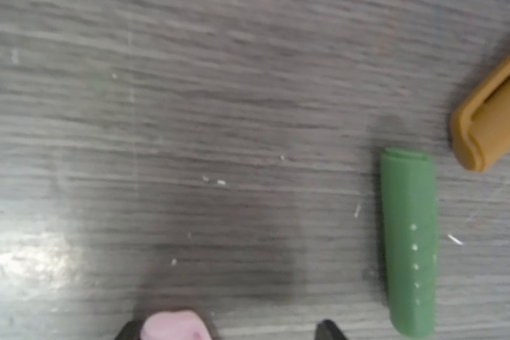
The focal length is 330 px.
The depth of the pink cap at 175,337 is 4 inches.
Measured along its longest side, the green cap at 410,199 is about 2 inches.
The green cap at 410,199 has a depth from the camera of 4 inches.
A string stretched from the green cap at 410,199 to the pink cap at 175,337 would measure 3 inches.
